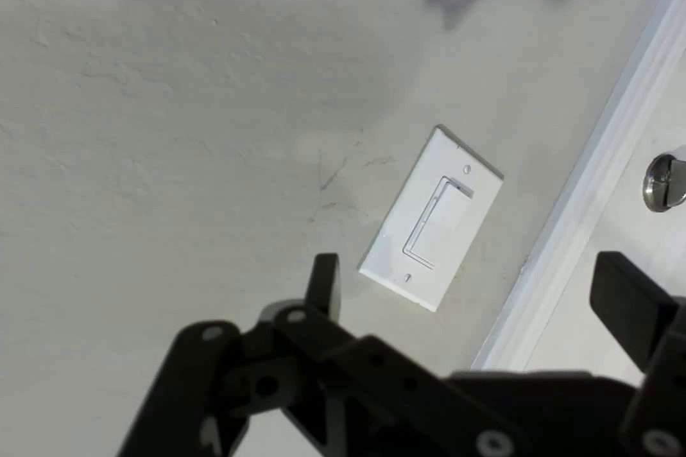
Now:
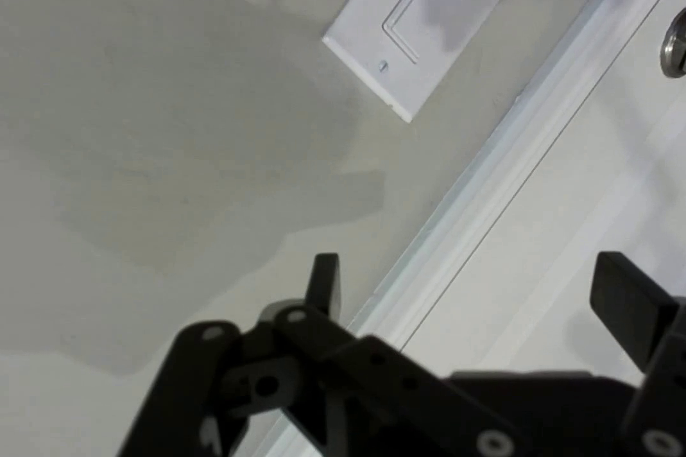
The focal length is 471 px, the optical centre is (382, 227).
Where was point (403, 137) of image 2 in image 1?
[432, 322]
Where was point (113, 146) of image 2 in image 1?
hidden
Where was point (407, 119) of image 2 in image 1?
[432, 309]
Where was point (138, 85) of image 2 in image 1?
hidden
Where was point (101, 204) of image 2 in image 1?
hidden
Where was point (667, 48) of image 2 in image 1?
[648, 190]
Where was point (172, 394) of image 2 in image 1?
on the gripper
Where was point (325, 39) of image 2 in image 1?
[361, 271]
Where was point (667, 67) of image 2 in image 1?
[652, 205]
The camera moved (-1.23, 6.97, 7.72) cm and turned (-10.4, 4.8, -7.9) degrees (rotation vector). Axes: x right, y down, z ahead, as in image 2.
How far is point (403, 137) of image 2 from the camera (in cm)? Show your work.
Same point in image 1: (432, 322)
Lens distortion: small
Corrected for the turn = (432, 322) rotated by (10.4, -4.8, 7.9) degrees = (384, 238)
Parallax in y = 238 − 137 = 101 px
Pixels from centre = 238 − 227 = 11 px
Depth = (focal length × move down − pixels from centre × move ahead) ÷ parallax = (471 × 6.97 − 11 × 7.72) ÷ 101 = (3282.87 − 84.92) ÷ 101 = 3197.95 ÷ 101 = 31.7 cm
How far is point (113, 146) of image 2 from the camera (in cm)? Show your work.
Same point in image 1: hidden, so can't triangulate
Depth by eye ≈ 23.2 cm
